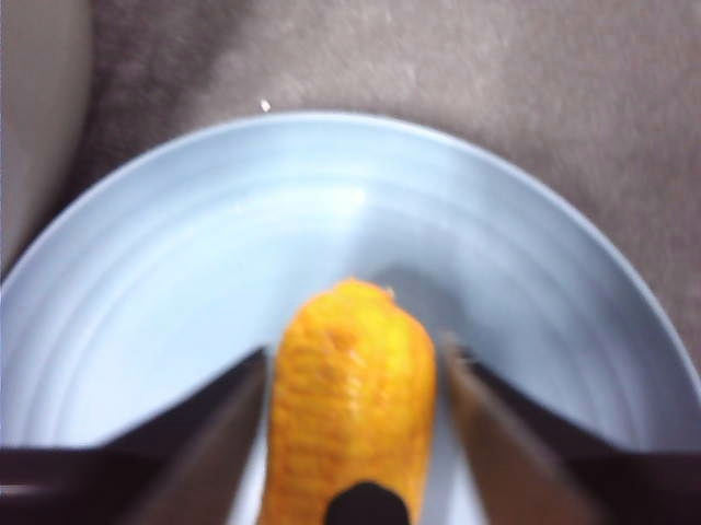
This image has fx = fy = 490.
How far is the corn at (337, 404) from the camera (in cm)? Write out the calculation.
Physical size ≈ 3.7 cm
Opposite edges: (271, 398), (433, 415)
Apparent size = √((433 − 271)² + (415 − 398)²) = 163 px
Distance from the camera = focal length × physical size ÷ apparent size = 490 × 3.7 ÷ 163 = 11.1 cm
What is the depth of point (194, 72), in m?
0.177
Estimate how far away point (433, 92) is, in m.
0.161
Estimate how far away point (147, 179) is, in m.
0.146
